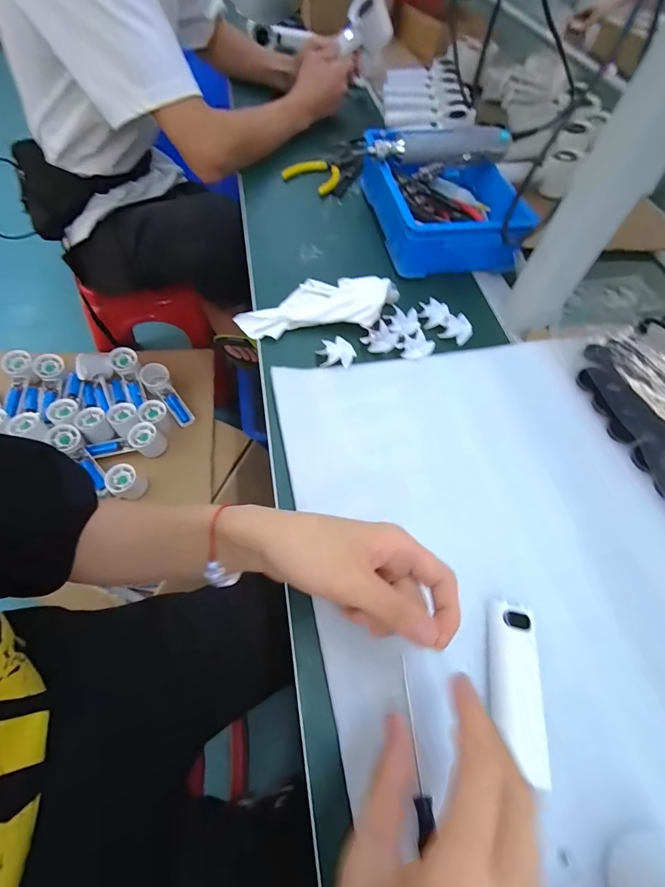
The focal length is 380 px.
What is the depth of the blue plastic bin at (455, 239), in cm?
54.1
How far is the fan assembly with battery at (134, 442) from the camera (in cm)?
80.2
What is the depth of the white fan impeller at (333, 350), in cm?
41.5
